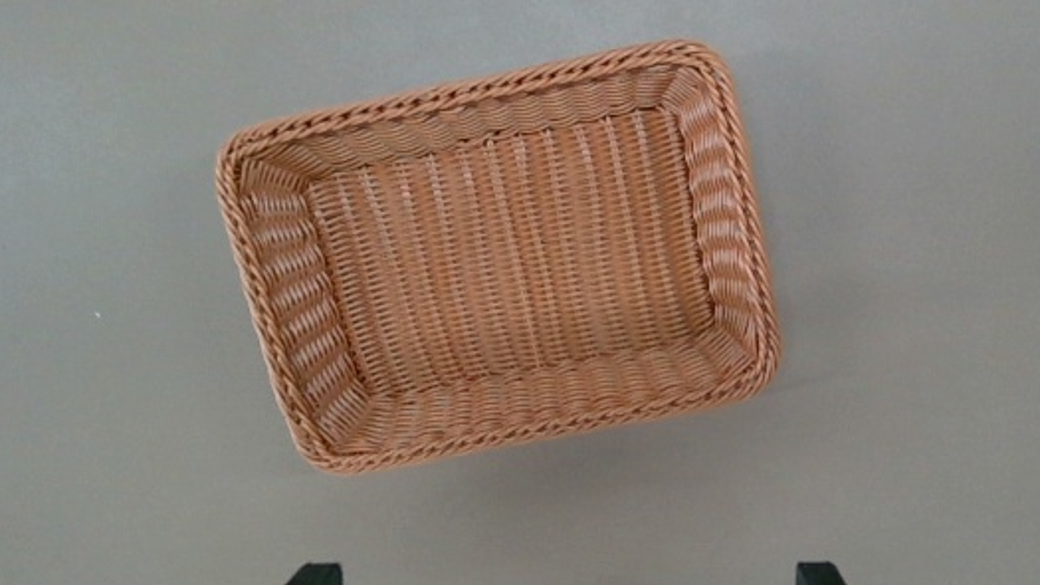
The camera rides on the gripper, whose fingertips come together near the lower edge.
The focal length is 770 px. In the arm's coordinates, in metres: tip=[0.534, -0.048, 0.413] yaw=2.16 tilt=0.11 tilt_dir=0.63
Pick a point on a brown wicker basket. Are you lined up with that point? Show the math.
Brown wicker basket: pixel (516, 256)
Going straight down, the gripper lands at: (603, 264)
Error right in the picture ≈ -0.063 m
Error up in the picture ≈ 0.007 m
Picture right, in the arm's axes = (cos(yaw), sin(yaw)) = (cos(2.16), sin(2.16)) = (-0.556, 0.831)
Picture up, in the arm's axes = (-sin(yaw), cos(yaw)) = (-0.831, -0.556)
Move = error right × picture right + error up × picture up = -0.063 × (-0.556, 0.831) + 0.007 × (-0.831, -0.556) = (0.029, -0.056) m
Goal = tip + move = (0.534, -0.048) + (0.029, -0.056) = (0.563, -0.104) m
Length of the move = √(0.029² + (-0.056)²) = 0.063 m
Lined up (within 0.02 m)? 0.063 ≥ 0.02, so no
